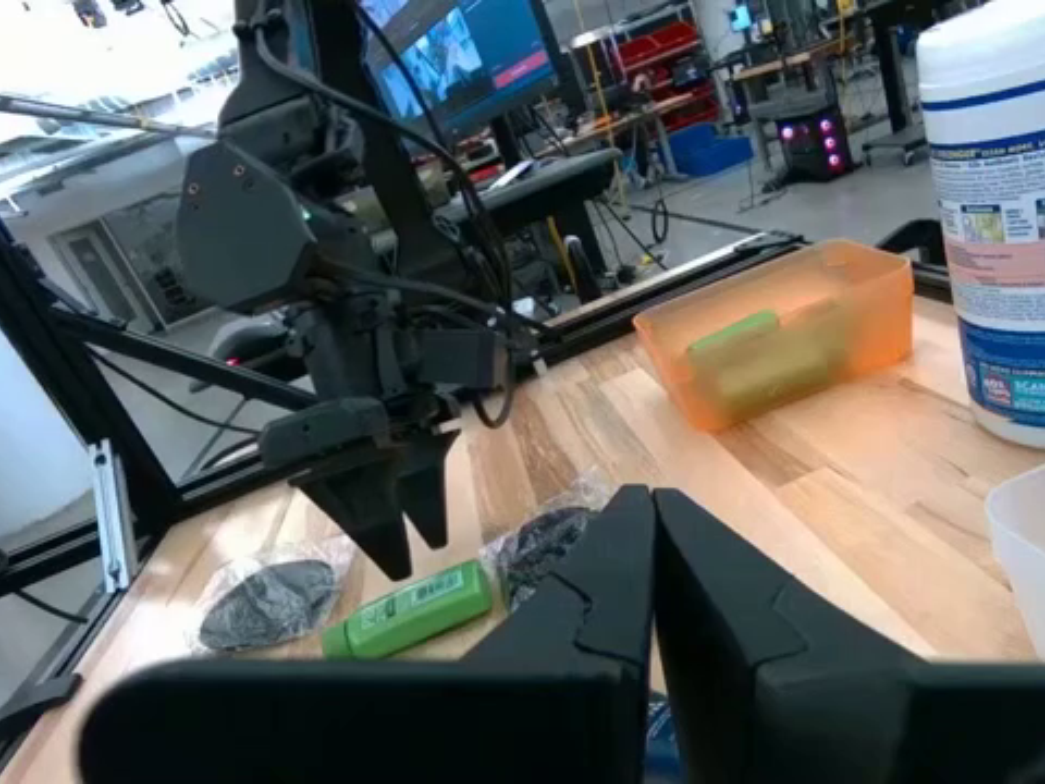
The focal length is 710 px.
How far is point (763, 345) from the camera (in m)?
0.476
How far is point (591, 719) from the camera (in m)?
0.035
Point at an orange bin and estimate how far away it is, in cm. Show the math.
Position in the image: (797, 325)
Endpoints: (663, 376), (911, 281)
Apparent size = √((911 - 663)² + (376 - 281)²) = 266 px
Physical size ≈ 17.8 cm
Distance from the camera = focal length · physical size / apparent size = 710 · 17.8 / 266 = 47.5 cm
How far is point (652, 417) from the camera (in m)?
0.562
